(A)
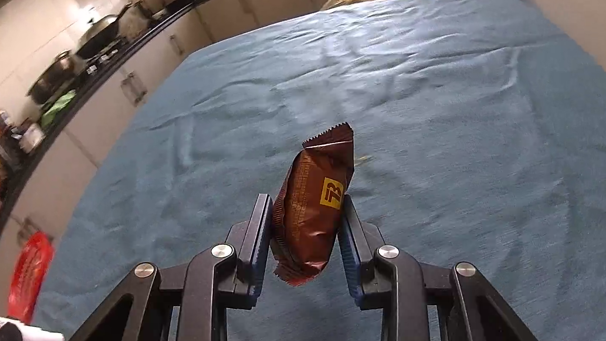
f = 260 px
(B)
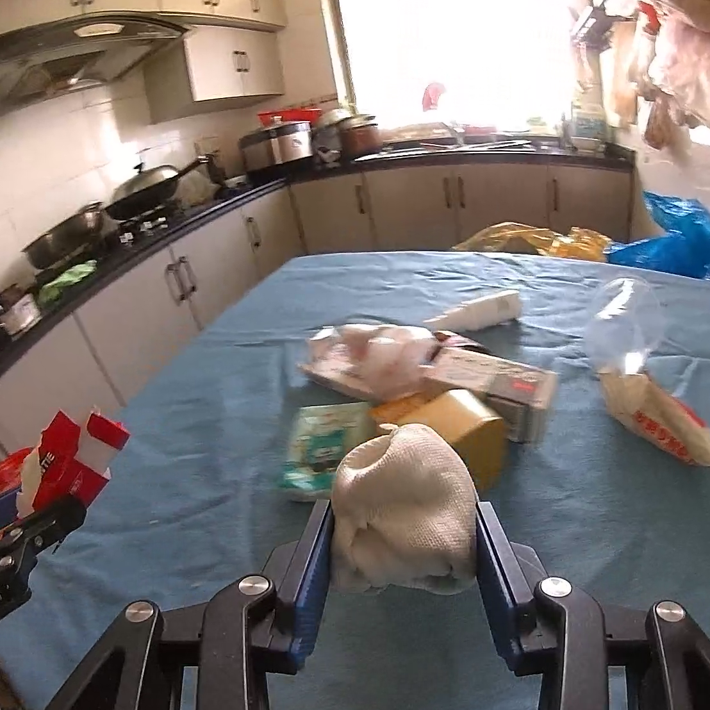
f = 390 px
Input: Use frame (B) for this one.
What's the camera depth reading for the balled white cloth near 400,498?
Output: 0.108 m
